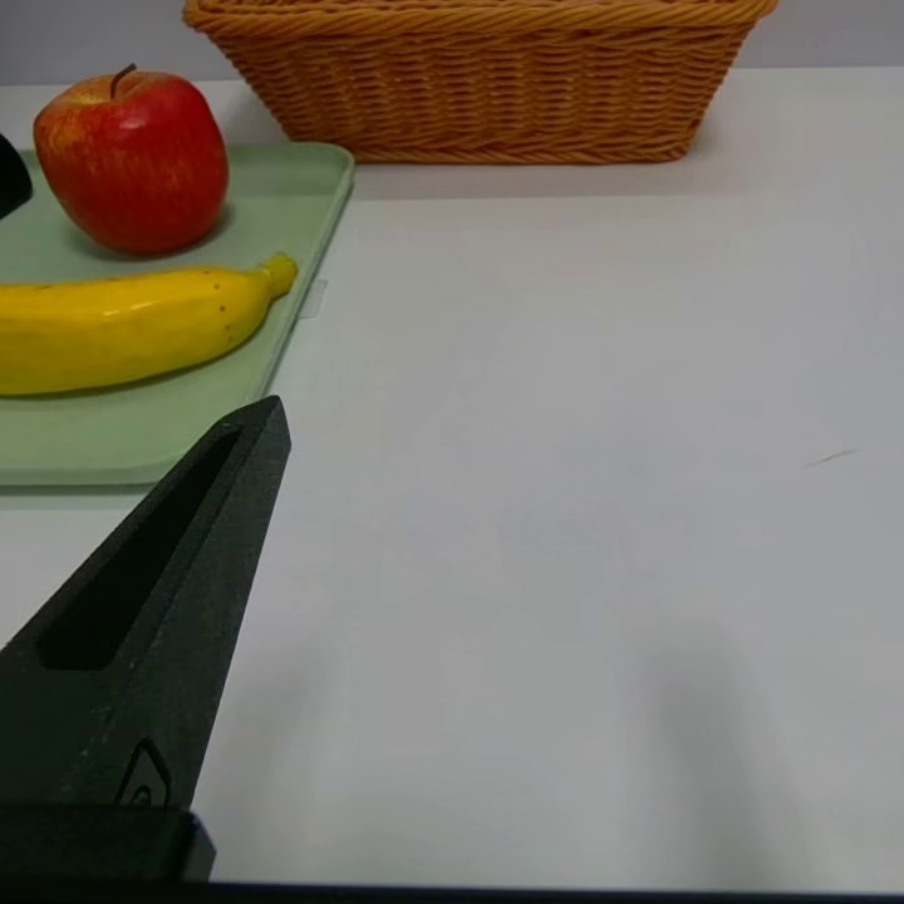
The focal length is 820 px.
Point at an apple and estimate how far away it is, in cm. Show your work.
Location: (127, 133)
Endpoints: (54, 195), (218, 129)
Size in pixels = √((218 − 54)² + (195 − 129)²) = 177 px
Physical size ≈ 7.6 cm
Distance = focal length × physical size / size in pixels = 820 × 7.6 / 177 = 35.2 cm
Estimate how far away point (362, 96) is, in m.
0.424
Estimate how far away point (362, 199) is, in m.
0.429
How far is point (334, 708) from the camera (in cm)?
20.6
